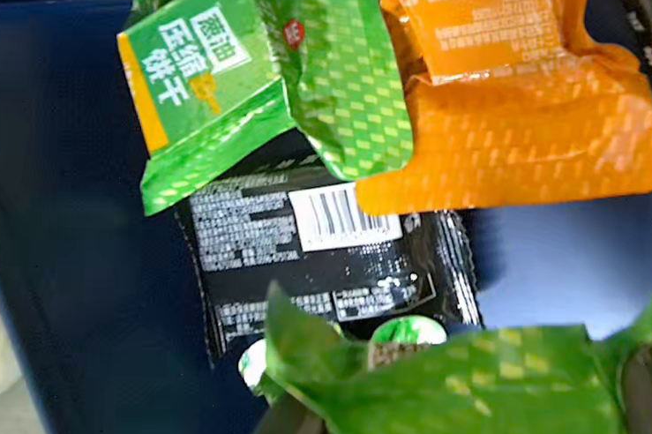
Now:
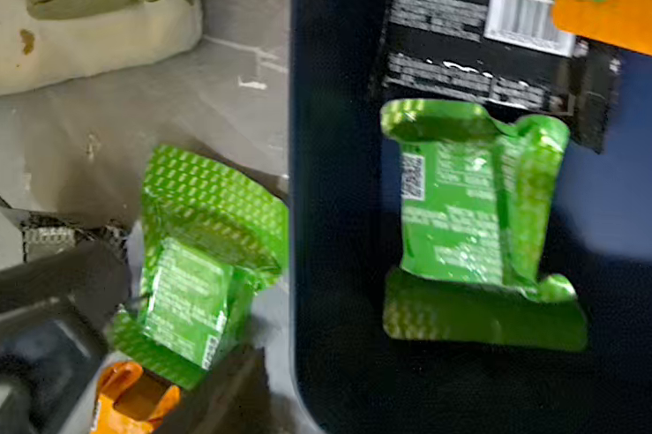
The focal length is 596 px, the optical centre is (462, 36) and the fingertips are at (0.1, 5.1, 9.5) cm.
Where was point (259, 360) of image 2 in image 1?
out of view
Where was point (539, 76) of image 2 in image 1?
[379, 272]
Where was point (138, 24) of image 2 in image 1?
out of view
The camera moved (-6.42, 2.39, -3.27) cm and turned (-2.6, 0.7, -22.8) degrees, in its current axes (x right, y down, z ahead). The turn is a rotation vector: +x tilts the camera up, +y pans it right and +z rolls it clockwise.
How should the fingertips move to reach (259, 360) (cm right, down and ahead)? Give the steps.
In image 1: out of view, so can't triangulate
Estimated depth ≈ 8.8 cm
Right of the camera ≈ -3.0 cm
Down from the camera ≈ 4.4 cm
From the fingertips = (right, down, depth) - fingertips = (-3.0, 4.4, 8.8) - (0.1, 5.1, 9.5) = (-3.1, -0.7, -0.7) cm
Between the fingers? maybe
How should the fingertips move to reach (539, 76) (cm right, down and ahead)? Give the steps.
In image 1: (379, 272)
Lens distortion: small
Without the rotation = (379, 272) rotated by (2.6, -0.7, 22.8) degrees = (294, 191)
Disparity in x = 294 - 539 = -245 px
Pixels from centre = 294 - 462 = -168 px
Depth = (focal length × move right - pixels from centre × move ahead) / disparity = (596 × (-6.42) - (-168) × (-3.27)) / (-245) = (-3826.32 - 549.36) / (-245) = -4375.68 / (-245) = 17.9 cm
Right of the camera = (x - centre x) × depth / focal length = (539 - 462) × 17.9 / 596 = 2.3 cm
Down from the camera = (y - centre y) × depth / focal length = (76 - 36) × 17.9 / 596 = 1.2 cm
From the fingertips = (right, down, depth) - fingertips = (2.3, 1.2, 17.9) - (0.1, 5.1, 9.5) = (2.2, -3.9, 8.4) cm
Between the fingers? no
